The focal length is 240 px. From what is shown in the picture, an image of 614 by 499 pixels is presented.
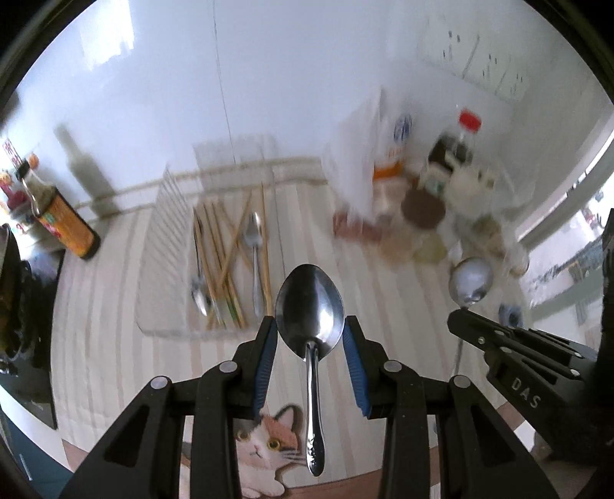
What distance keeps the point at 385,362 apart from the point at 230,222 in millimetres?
326

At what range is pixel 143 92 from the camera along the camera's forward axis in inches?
7.35

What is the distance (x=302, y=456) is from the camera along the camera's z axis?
0.212m

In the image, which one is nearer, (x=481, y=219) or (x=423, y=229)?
(x=423, y=229)

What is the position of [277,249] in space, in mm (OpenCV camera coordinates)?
(-45, -15, 336)

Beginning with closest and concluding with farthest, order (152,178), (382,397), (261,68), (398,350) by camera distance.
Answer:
(382,397) < (261,68) < (398,350) < (152,178)

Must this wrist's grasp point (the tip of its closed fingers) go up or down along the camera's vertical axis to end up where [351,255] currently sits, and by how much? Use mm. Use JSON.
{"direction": "up", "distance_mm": 41}

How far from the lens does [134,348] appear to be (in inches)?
9.80

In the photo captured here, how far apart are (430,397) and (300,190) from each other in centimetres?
36.9

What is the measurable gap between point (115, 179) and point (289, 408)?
459mm

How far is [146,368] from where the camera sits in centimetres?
24.0

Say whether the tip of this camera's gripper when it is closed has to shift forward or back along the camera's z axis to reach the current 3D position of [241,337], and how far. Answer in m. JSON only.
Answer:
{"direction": "forward", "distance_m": 0.147}

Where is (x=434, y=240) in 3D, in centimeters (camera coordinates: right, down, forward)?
(21.1, -3.4, 35.3)

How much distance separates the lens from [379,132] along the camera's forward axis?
0.837 feet

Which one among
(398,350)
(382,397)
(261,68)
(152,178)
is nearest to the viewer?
(382,397)

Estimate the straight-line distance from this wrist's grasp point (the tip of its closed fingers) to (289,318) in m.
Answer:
0.017

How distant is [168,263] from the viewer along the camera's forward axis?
0.312 m

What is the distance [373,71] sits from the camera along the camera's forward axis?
0.229m

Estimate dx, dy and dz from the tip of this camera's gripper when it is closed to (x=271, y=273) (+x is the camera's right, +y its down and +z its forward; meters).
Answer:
(-0.051, -0.016, 0.188)

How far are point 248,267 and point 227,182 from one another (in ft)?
0.518

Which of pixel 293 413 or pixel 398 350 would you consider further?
pixel 398 350

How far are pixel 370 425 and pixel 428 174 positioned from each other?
0.328 meters

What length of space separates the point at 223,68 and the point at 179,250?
0.876ft

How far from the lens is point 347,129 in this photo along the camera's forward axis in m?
0.261

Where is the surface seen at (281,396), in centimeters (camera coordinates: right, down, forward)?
(-3.4, 16.5, 24.9)

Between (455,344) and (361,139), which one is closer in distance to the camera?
(361,139)

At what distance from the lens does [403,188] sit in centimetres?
27.7
